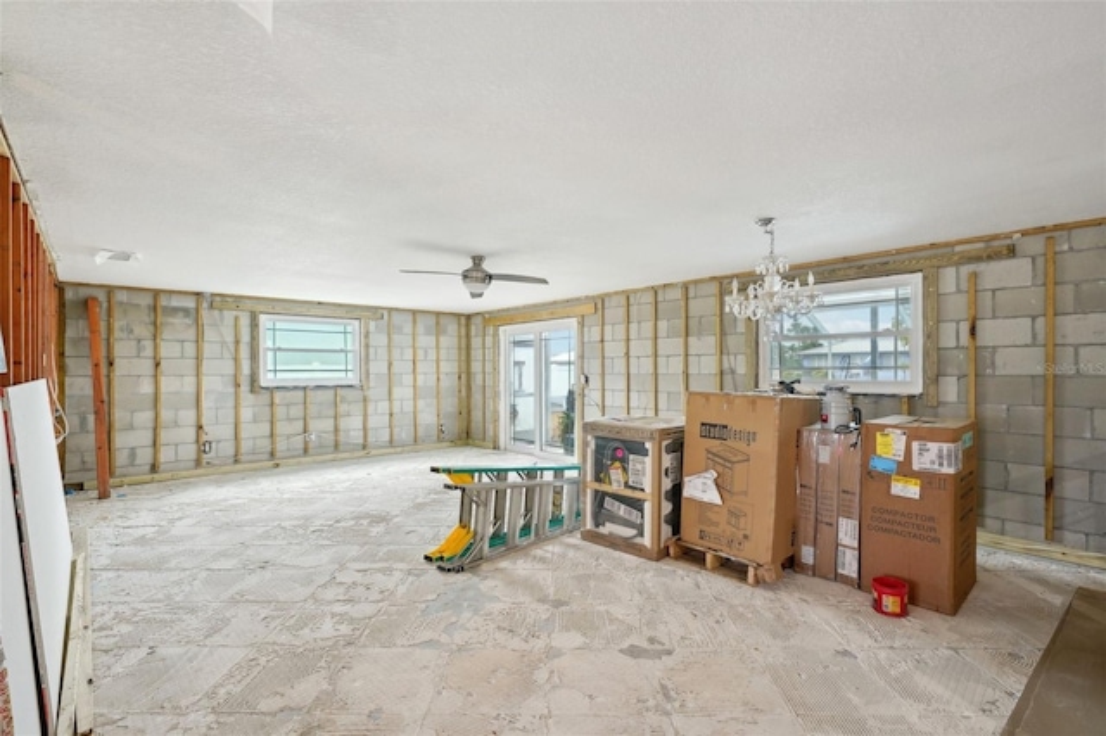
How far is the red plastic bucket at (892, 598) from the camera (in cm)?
281.1
